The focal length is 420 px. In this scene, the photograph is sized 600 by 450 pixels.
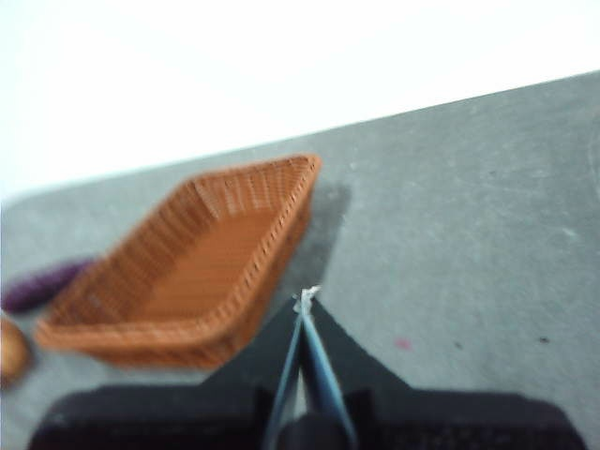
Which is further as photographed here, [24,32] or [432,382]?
[24,32]

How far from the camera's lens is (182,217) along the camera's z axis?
1.673 ft

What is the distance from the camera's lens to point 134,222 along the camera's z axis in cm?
65.2

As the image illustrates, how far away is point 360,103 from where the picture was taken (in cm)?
70.6

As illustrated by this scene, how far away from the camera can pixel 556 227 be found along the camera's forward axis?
0.36 meters

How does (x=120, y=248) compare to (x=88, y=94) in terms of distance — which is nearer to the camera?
(x=120, y=248)

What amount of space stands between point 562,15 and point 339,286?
521 mm

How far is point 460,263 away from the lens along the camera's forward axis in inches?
13.96

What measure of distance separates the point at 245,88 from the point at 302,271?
435 mm

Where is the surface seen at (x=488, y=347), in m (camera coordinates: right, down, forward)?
(0.119, 0.082, 0.280)

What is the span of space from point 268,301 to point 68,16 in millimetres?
655

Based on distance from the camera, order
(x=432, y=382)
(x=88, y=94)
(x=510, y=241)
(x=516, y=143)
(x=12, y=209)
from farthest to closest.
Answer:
(x=12, y=209) → (x=88, y=94) → (x=516, y=143) → (x=510, y=241) → (x=432, y=382)

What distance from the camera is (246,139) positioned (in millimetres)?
780

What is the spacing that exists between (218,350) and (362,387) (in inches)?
9.44

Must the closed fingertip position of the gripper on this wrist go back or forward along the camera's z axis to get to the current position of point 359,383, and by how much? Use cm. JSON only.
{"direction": "back", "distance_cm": 5.4}

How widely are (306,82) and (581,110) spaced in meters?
0.40

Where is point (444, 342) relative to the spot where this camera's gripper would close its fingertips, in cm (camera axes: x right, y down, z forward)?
(9.5, 5.6, 15.8)

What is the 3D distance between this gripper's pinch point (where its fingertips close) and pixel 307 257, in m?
0.30

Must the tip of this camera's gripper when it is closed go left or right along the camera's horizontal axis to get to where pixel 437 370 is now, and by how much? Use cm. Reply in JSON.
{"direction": "right", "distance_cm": 8.4}

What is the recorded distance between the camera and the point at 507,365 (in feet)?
0.87

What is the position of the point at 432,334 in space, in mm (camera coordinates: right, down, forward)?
(89, 79, 301)

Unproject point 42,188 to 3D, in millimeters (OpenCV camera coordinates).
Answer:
(-576, -76, 924)

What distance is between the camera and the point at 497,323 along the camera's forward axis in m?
0.29

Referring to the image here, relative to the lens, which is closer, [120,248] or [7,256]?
[120,248]

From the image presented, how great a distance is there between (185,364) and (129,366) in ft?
0.20

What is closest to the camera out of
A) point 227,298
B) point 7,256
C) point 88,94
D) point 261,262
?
point 261,262

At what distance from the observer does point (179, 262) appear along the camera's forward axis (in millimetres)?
488
